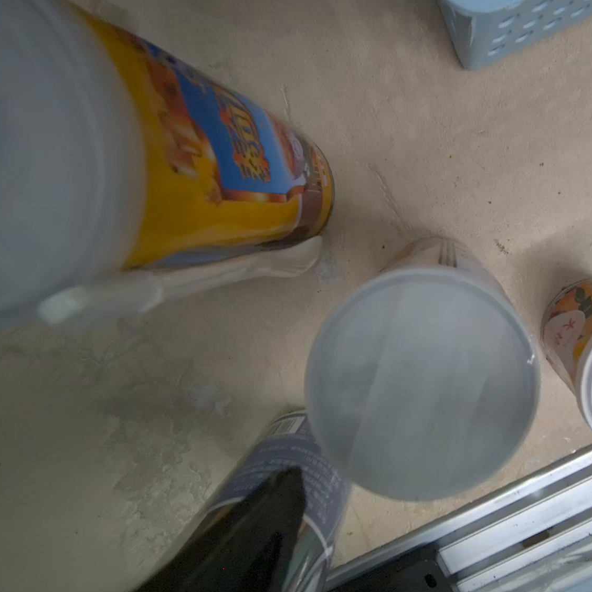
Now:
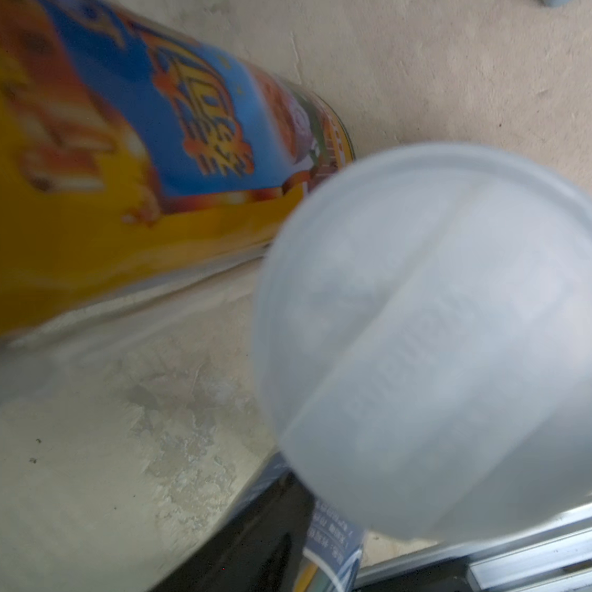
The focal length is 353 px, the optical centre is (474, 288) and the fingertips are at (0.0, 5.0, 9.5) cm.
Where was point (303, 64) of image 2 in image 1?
[291, 108]
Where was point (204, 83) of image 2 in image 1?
[243, 118]
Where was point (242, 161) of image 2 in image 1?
[263, 172]
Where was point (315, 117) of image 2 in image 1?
[306, 147]
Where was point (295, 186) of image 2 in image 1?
[294, 196]
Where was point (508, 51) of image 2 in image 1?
[450, 102]
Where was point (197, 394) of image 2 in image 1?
[177, 401]
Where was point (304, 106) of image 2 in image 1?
[299, 139]
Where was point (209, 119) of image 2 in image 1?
[246, 142]
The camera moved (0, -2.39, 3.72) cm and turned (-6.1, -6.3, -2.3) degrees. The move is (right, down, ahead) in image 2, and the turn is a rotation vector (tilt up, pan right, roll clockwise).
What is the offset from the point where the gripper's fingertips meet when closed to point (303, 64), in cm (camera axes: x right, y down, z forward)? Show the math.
Same point in image 1: (291, 108)
Lens distortion: small
Without the rotation = (291, 108) rotated by (6.1, 6.3, 2.3) degrees = (336, 62)
Parallax in x = 336 - 303 = 33 px
Pixels from centre = 336 - 474 = -138 px
Depth = (focal length * move right - pixels from centre * move ahead) / parallax = (353 * 0 - (-138) * 3.72) / 33 = (0 - (-513.36)) / 33 = 513.36 / 33 = 15.6 cm
Right of the camera ~ -7.5 cm
Down from the camera ~ -9.3 cm
Offset = (right, down, depth) - fingertips = (-7.5, -9.3, 15.6) - (0.0, 5.0, 9.5) = (-7.5, -14.3, 6.1) cm
If I closed now, would that point be between the fingertips? no
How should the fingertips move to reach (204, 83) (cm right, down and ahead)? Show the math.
Same point in image 1: (243, 118)
Lens distortion: small
Without the rotation = (243, 118) rotated by (6.1, 6.3, 2.3) degrees = (291, 73)
Parallax in x = 291 - 204 = 87 px
Pixels from centre = 291 - 474 = -183 px
Depth = (focal length * move right - pixels from centre * move ahead) / parallax = (353 * 0 - (-183) * 3.72) / 87 = (0 - (-680.76)) / 87 = 680.76 / 87 = 7.8 cm
Right of the camera ~ -6.0 cm
Down from the camera ~ -4.3 cm
Offset = (right, down, depth) - fingertips = (-6.0, -4.3, 7.8) - (0.0, 5.0, 9.5) = (-6.0, -9.3, -1.7) cm
If I closed now, would that point be between the fingertips? no
